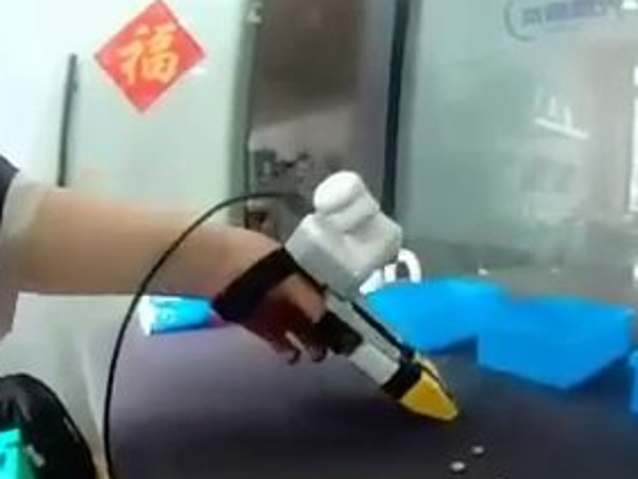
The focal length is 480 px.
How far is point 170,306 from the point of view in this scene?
0.655m

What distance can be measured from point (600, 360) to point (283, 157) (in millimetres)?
1418

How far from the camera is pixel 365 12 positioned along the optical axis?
3.594 feet

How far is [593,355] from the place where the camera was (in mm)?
384

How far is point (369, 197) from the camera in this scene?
0.335m

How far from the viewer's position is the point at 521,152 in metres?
0.794

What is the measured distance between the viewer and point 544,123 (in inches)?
29.50

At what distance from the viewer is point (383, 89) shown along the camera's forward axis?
3.405 feet

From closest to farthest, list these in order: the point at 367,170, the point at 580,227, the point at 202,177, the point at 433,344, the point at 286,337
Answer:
the point at 286,337
the point at 433,344
the point at 580,227
the point at 367,170
the point at 202,177

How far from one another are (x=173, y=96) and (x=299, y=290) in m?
1.617

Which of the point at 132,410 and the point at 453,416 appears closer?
the point at 453,416

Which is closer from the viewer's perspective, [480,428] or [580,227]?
[480,428]

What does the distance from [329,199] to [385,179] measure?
0.740m

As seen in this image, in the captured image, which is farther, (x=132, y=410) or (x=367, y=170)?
(x=367, y=170)

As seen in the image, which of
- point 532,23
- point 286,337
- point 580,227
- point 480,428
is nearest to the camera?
point 480,428

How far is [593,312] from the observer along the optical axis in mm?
481

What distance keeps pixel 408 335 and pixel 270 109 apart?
1387 millimetres

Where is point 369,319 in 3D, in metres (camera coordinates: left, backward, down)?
(-0.039, -0.372, 0.063)

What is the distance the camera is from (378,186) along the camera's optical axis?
105.7cm

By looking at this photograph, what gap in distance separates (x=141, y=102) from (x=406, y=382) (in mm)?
1682

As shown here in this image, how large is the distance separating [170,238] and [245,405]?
157mm

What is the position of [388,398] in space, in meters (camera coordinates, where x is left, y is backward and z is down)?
(-0.055, -0.394, 0.136)

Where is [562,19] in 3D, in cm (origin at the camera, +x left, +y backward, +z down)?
(-38.5, -70.4, -40.5)
